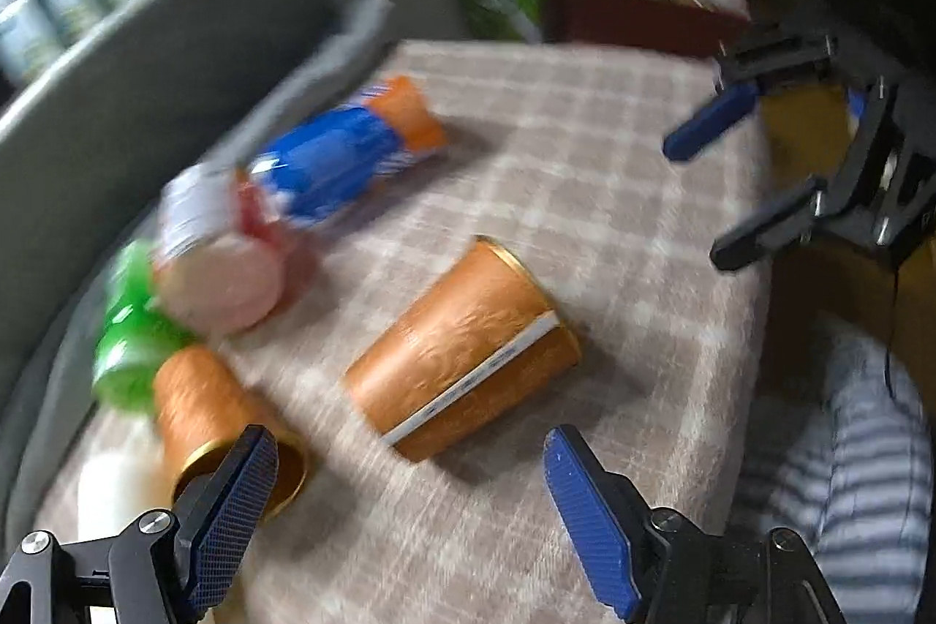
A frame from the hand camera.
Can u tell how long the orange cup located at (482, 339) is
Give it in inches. 3.3
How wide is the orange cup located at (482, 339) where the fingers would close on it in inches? 2.3
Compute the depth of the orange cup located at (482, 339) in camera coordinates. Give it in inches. 6.6
